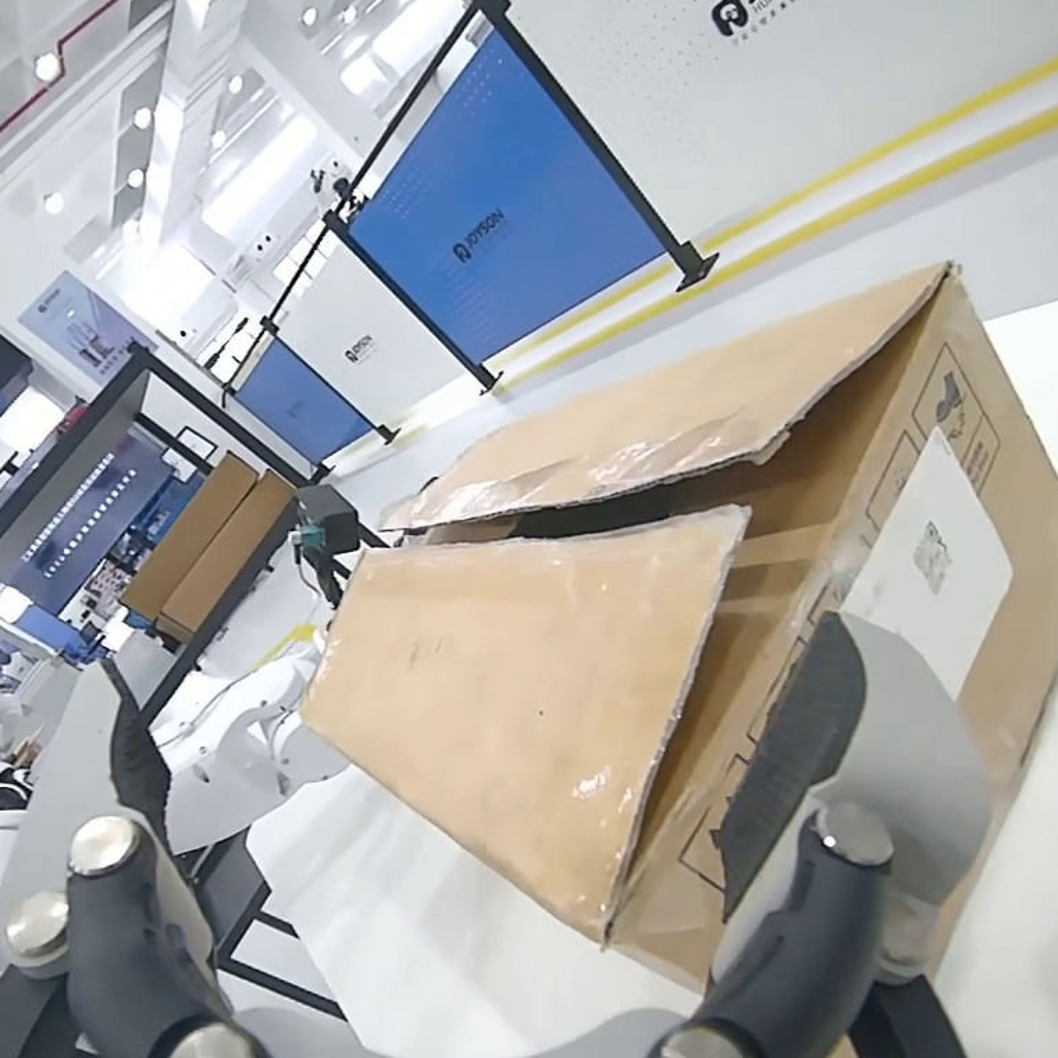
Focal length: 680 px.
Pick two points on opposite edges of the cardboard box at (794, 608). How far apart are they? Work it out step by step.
Actual span ~ 28.8 cm
Endpoints: (409, 803), (1057, 476)
Span in pixels = sqrt((1057 - 409)**2 + (803 - 476)**2) = 726 px
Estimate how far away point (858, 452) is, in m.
0.205
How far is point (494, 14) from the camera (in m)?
1.936
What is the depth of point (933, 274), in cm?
21.6
